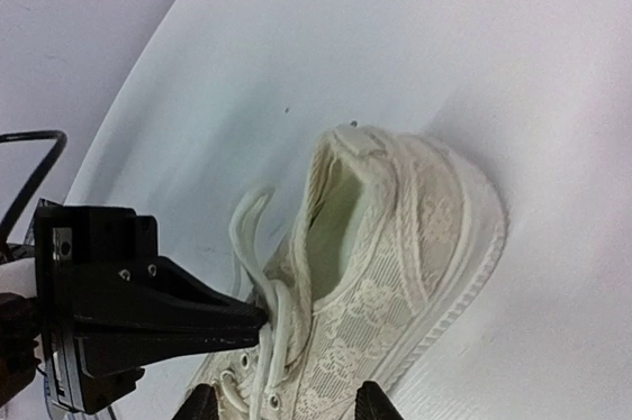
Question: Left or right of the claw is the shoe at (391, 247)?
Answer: Right.

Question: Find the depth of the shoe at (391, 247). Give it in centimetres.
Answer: 12.5 cm.

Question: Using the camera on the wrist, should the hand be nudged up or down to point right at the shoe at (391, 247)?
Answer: Up.

